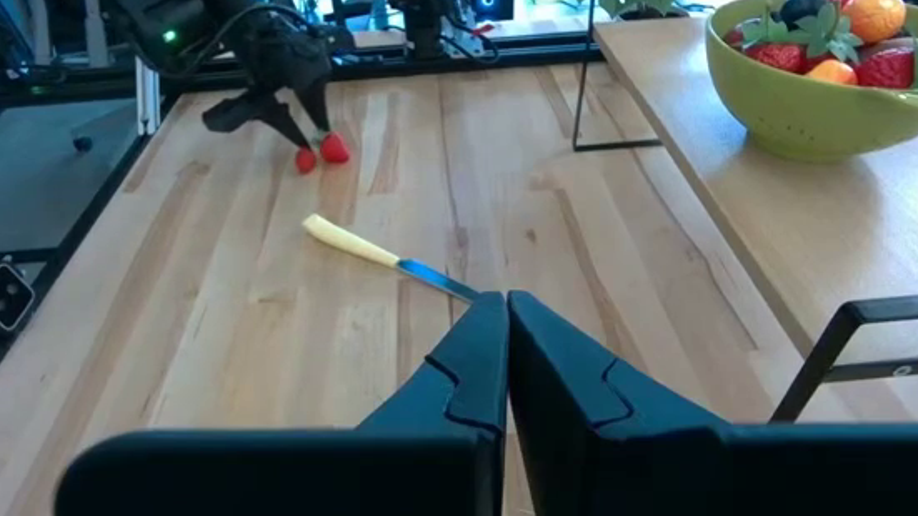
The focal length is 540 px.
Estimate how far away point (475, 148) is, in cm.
63.2
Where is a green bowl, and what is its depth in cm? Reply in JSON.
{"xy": [812, 120], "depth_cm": 28.8}
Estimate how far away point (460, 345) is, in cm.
8.0
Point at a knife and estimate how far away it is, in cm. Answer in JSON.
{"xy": [330, 233], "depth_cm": 51.3}
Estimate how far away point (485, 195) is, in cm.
56.5
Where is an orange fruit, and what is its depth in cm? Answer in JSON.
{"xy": [875, 9], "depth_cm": 29.0}
